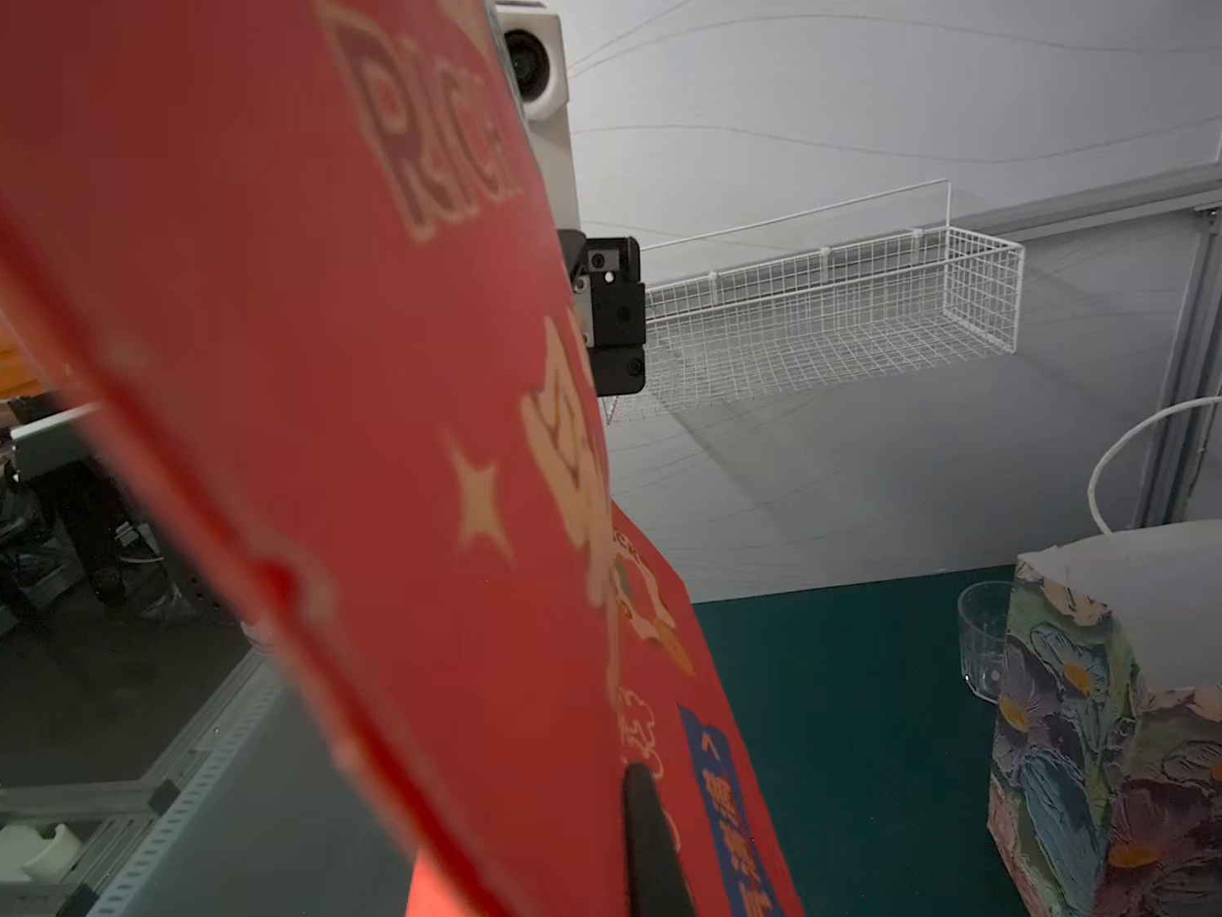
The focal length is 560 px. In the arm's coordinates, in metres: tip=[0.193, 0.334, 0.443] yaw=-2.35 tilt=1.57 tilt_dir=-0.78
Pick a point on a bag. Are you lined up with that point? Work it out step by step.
Bag: at (1179, 732)
Spot straight below the gripper: below the image
Error right in the image ≈ 0.248 m
Error up in the image ≈ 0.130 m
Image right, in the arm's axes = (cos(yaw), sin(yaw)) = (cos(-2.35), sin(-2.35)) = (-0.703, -0.711)
Image up, in the arm's axes = (-sin(yaw), cos(yaw)) = (0.711, -0.703)
Move = error right × image right + error up × image up = 0.248 × (-0.703, -0.711) + 0.130 × (0.711, -0.703) = (-0.082, -0.268) m
New position = tip + move = (0.193, 0.334) + (-0.082, -0.268) = (0.111, 0.066) m
Distance to move = √((-0.082)² + (-0.268)²) = 0.280 m
Lined up (within 0.02 m)? 0.280 ≥ 0.02, so no
